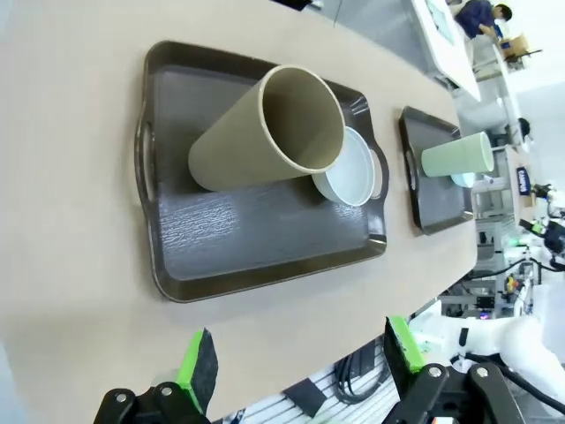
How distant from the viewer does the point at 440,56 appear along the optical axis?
3.358 ft

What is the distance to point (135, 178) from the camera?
303 mm

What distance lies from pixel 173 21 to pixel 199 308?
0.352 metres

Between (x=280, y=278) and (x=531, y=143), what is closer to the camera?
(x=280, y=278)

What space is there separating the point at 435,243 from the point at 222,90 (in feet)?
2.000

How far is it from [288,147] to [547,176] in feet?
17.242

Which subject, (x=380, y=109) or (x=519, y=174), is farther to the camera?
(x=519, y=174)

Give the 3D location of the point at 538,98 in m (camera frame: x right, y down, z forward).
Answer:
(3.107, -1.430, 2.787)

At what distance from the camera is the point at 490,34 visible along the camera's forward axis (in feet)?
9.164

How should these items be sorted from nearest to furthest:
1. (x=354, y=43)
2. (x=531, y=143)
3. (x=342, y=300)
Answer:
(x=342, y=300) < (x=354, y=43) < (x=531, y=143)

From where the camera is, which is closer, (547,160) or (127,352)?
(127,352)

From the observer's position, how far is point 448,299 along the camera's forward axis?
89.80 inches

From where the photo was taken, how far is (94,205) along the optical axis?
0.274m

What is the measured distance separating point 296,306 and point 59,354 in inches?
11.85

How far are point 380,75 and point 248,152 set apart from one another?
533 millimetres

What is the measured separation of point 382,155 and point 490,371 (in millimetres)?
494

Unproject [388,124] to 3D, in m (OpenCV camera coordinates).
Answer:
(0.222, -0.193, 0.626)

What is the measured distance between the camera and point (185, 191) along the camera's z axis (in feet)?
1.101

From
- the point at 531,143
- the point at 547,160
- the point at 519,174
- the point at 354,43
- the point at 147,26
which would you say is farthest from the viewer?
the point at 547,160

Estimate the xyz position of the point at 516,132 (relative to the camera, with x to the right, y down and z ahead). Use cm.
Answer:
(252.6, -91.0, 271.4)

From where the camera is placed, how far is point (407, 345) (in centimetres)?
10.5

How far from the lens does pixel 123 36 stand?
0.973 ft

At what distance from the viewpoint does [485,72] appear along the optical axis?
3156 millimetres
